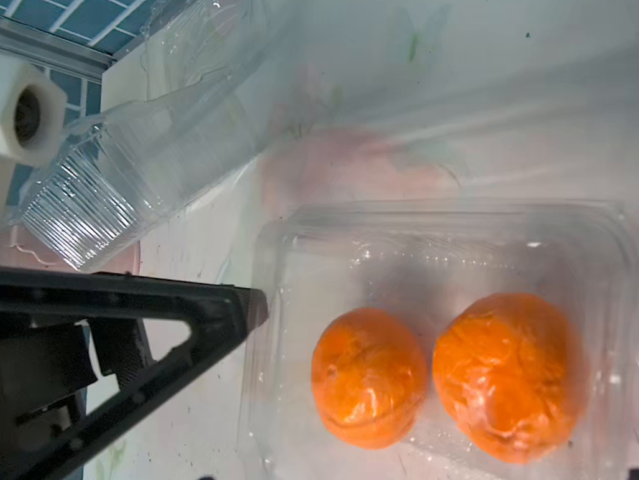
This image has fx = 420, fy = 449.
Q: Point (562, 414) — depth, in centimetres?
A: 13.7
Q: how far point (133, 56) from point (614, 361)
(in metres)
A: 0.586
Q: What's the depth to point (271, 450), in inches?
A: 12.4
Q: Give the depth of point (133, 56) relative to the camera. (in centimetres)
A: 56.5
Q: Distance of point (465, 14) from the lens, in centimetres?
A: 21.6
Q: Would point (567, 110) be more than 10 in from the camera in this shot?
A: no
